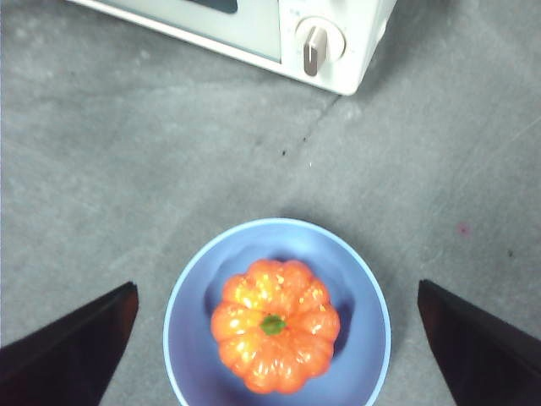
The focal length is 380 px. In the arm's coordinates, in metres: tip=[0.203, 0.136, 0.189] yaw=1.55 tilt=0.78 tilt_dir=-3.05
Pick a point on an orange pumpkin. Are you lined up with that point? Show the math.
Orange pumpkin: pixel (275, 325)
Spot straight below the gripper: (297, 326)
Offset right in the picture ≈ -0.012 m
Offset up in the picture ≈ 0.000 m
Picture right, in the arm's axes = (cos(yaw), sin(yaw)) = (cos(1.55), sin(1.55)) = (0.021, 1.000)
Picture up, in the arm's axes = (-sin(yaw), cos(yaw)) = (-1.000, 0.021)
Move = offset right * picture right + offset up * picture up = -0.012 * (0.021, 1.000) + 0.000 * (-1.000, 0.021) = (0.000, -0.012) m
New position = tip + move = (0.203, 0.136) + (0.000, -0.012) = (0.203, 0.124) m
Distance to move = sqrt(0.000^2 + (-0.012)^2) = 0.012 m
Lined up (within 0.02 m)? 0.012 < 0.02, so yes
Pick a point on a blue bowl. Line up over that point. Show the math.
Blue bowl: pixel (201, 382)
Spot straight below the gripper: (297, 326)
Offset right in the picture ≈ -0.060 m
Offset up in the picture ≈ -0.032 m
Picture right, in the arm's axes = (cos(yaw), sin(yaw)) = (cos(1.55), sin(1.55)) = (0.021, 1.000)
Picture up, in the arm's axes = (-sin(yaw), cos(yaw)) = (-1.000, 0.021)
Move = offset right * picture right + offset up * picture up = -0.060 * (0.021, 1.000) + (-0.032) * (-1.000, 0.021) = (0.031, -0.061) m
New position = tip + move = (0.203, 0.136) + (0.031, -0.061) = (0.234, 0.075) m
Distance to move = sqrt(0.031^2 + (-0.061)^2) = 0.068 m
Lined up before moving (within 0.02 m)? 0.068 >= 0.02, so no
